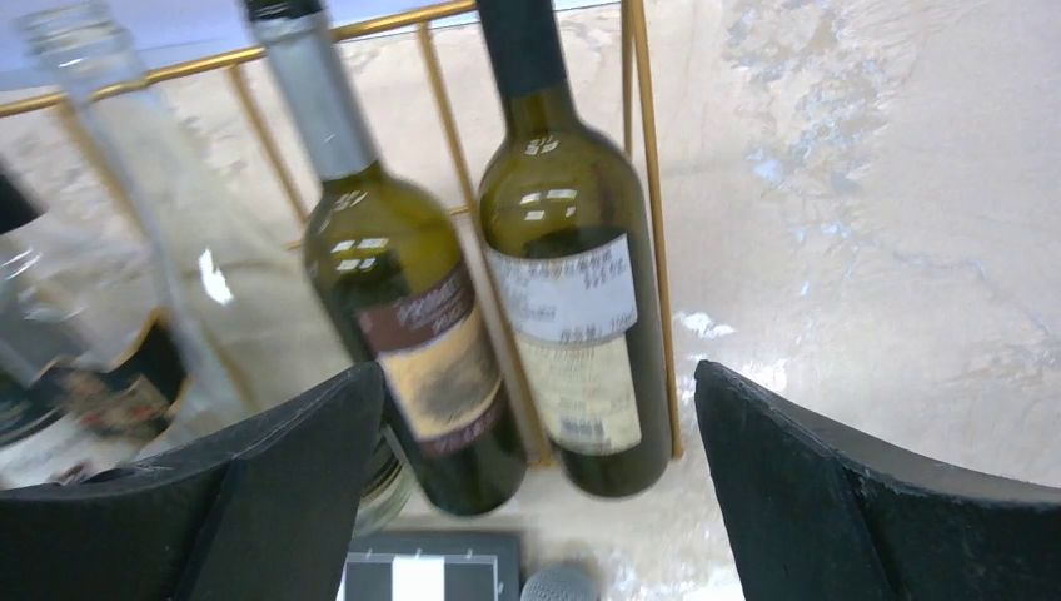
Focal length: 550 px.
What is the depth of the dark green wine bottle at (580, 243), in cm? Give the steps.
Actual size ≈ 7.0 cm
Endpoints: (488, 259), (649, 232)
Apparent size = √((649 - 488)² + (259 - 232)²) = 163 px
Distance from the camera = focal length · actual size / apparent size = 550 · 7.0 / 163 = 23.6 cm
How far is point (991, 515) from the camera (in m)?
0.05
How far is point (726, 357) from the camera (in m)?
0.37
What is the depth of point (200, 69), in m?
0.22
